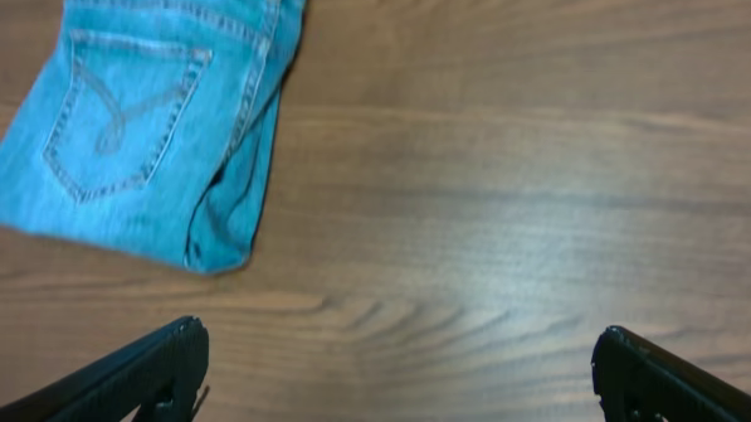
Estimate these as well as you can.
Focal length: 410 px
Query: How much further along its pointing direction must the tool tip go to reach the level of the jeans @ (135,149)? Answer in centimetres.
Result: 23.2 centimetres
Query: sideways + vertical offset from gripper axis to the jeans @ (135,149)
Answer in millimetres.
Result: 212 millimetres left; 35 millimetres down
